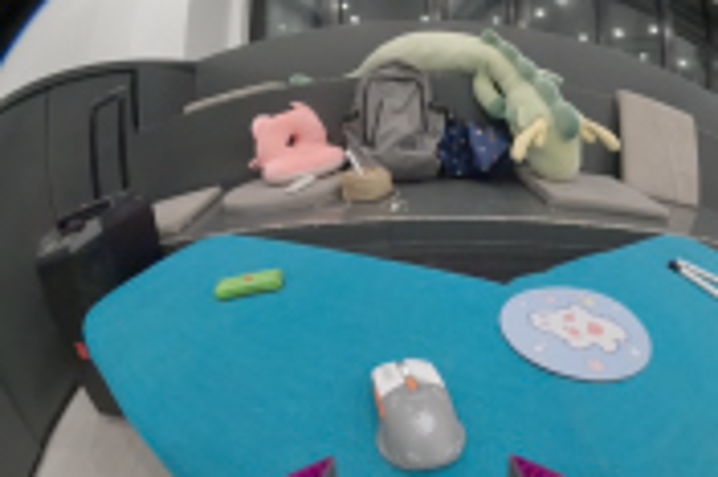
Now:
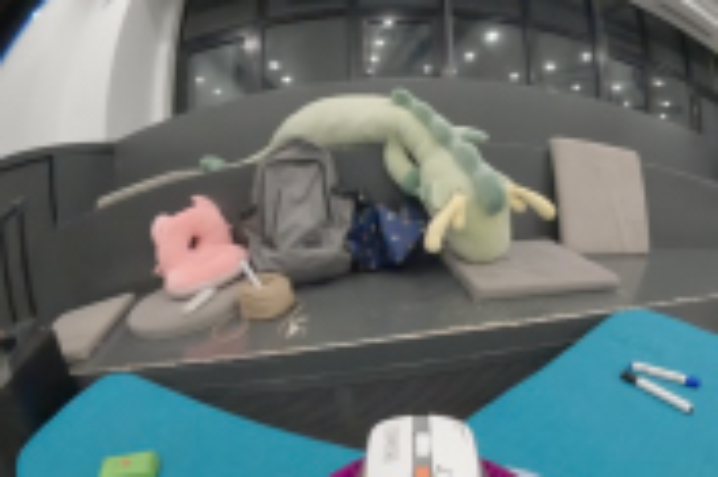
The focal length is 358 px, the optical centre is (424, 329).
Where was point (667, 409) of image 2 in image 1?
[702, 294]
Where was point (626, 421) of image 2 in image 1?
[671, 290]
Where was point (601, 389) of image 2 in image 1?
[652, 270]
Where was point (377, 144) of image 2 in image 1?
[467, 74]
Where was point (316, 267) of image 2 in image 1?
[410, 166]
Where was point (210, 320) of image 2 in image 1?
[312, 199]
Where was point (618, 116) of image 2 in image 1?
[679, 85]
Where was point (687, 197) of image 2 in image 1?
out of view
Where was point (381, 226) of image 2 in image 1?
[470, 139]
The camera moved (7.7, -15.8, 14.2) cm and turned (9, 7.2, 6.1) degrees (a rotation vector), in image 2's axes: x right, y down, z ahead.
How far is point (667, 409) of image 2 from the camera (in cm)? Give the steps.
Same point in image 1: (702, 294)
Lens distortion: too large to triangulate
Depth by eye ≈ 45.1 cm
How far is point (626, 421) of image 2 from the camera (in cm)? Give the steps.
Same point in image 1: (671, 290)
Lens distortion: too large to triangulate
Depth by eye ≈ 44.4 cm
